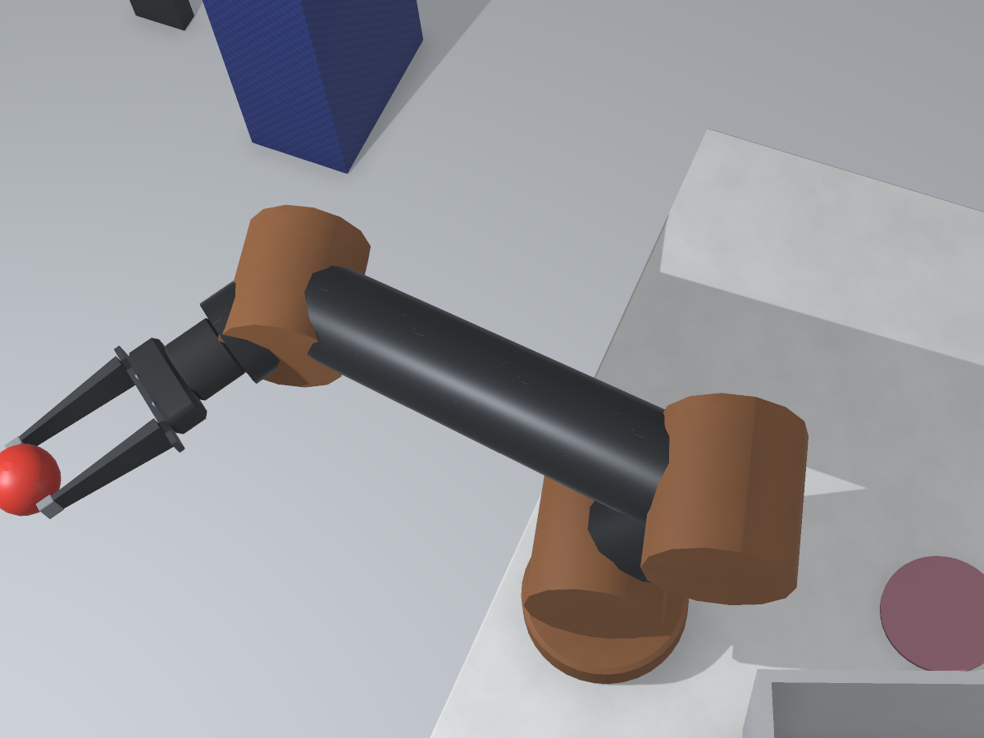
From the lens, the coaster at pixel column 936, row 613 is about 4.4 feet away.
Seen from the camera, pixel column 518, row 120 lies at a depth of 8.1 feet.
The camera sees pixel column 40, row 347 at a depth of 7.7 feet.
Measured from the camera, pixel column 38, row 508 is 4.3 feet away.
Comparing how far pixel column 74, row 175 and pixel column 490, row 576 are from the camera, the nearer is pixel column 490, row 576.
Measured from the camera, pixel column 684, row 603 is 4.4 feet away.
The image puts pixel column 354, row 293 at a depth of 4.2 feet.
